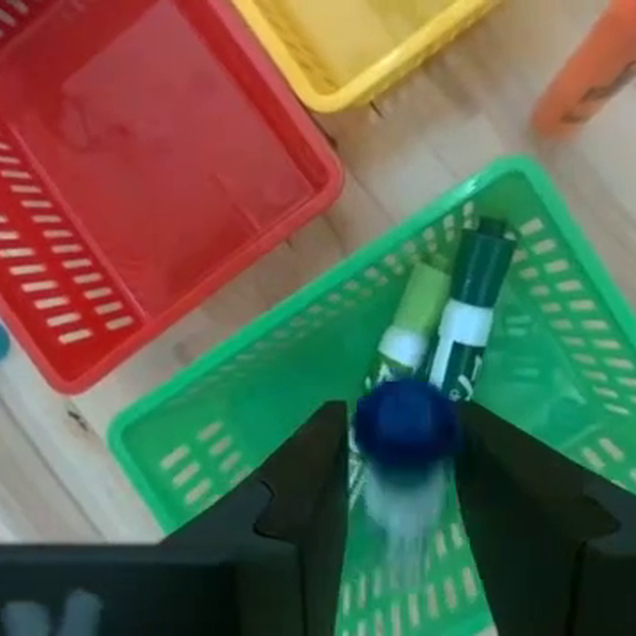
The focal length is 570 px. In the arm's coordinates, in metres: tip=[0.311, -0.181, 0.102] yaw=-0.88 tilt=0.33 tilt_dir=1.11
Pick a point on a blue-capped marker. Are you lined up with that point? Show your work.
Blue-capped marker: pixel (400, 440)
Where the gripper would land: (399, 417)
Error right in the picture ~ 0.001 m
Error up in the picture ~ 0.001 m
Picture right, in the arm's axes = (cos(yaw), sin(yaw)) = (cos(-0.88), sin(-0.88)) = (0.637, -0.771)
Picture up, in the arm's axes = (-sin(yaw), cos(yaw)) = (0.771, 0.637)
Move = error right * picture right + error up * picture up = 0.001 * (0.637, -0.771) + 0.001 * (0.771, 0.637) = (0.001, 0.000) m
Target = tip + move = (0.311, -0.181) + (0.001, 0.000) = (0.312, -0.181) m
Length of the move = sqrt(0.001**2 + 0.000**2) = 0.001 m
Lined up (within 0.02 m)? 0.001 < 0.02, so yes
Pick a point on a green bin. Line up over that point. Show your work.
Green bin: pixel (626, 449)
Where the gripper would land: (399, 417)
Error right in the picture ~ 0.072 m
Error up in the picture ~ -0.029 m
Picture right, in the arm's axes = (cos(yaw), sin(yaw)) = (cos(-0.88), sin(-0.88)) = (0.637, -0.771)
Picture up, in the arm's axes = (-sin(yaw), cos(yaw)) = (0.771, 0.637)
Move = error right * picture right + error up * picture up = 0.072 * (0.637, -0.771) + (-0.029) * (0.771, 0.637) = (0.024, -0.074) m
Target = tip + move = (0.311, -0.181) + (0.024, -0.074) = (0.335, -0.255) m
Length of the move = sqrt(0.024**2 + (-0.074)**2) = 0.078 m
Lined up already (within 0.02 m)? 0.078 >= 0.02, so no
